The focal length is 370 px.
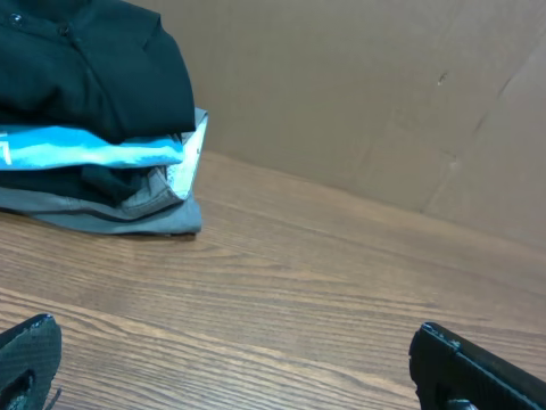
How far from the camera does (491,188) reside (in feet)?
2.206

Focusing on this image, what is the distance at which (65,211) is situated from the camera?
0.330 meters

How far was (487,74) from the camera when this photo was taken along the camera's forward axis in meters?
0.567

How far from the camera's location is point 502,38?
541 millimetres

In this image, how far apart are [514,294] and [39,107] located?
0.621 m

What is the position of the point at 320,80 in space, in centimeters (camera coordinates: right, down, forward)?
(6.8, -18.4, 55.3)

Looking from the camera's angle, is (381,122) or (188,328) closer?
(188,328)

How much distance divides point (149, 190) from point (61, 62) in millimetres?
130

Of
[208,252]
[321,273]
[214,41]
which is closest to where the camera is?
[208,252]

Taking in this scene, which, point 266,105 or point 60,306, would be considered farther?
point 266,105

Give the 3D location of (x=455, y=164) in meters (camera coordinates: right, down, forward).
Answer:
(0.302, -0.067, 0.644)

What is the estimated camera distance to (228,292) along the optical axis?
1.138 ft

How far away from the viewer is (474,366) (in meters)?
0.075

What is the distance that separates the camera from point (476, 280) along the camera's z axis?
21.31 inches

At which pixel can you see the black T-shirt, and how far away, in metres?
(67, 63), 0.291 metres

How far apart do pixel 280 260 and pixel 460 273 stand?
11.14 inches

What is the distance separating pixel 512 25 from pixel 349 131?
9.90 inches

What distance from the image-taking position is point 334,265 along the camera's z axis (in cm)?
44.6
